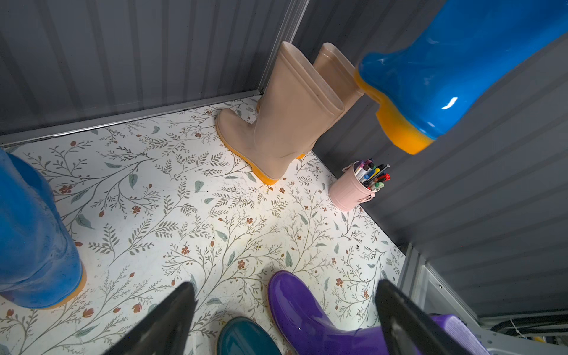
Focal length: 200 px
Question: Depth check: which is nearer the camera, point <82, 20> or point <112, 98>?
(a) point <82, 20>
(b) point <112, 98>
Answer: (a) point <82, 20>

Question: Depth check: which is nearer the camera, point <292, 75> or point <207, 27>?
(a) point <292, 75>
(b) point <207, 27>
Answer: (a) point <292, 75>

Question: Depth check: which is nearer the camera, point <145, 35> or point <356, 14>?
(a) point <145, 35>
(b) point <356, 14>
Answer: (a) point <145, 35>

Question: Find the distance between point <145, 35> and point <292, 75>.
(a) 54 centimeters
(b) 97 centimeters
(c) 30 centimeters
Answer: (c) 30 centimeters

Question: Straight-line distance, point <112, 98> to point <390, 43>?
(a) 66 centimeters
(b) 144 centimeters
Answer: (a) 66 centimeters

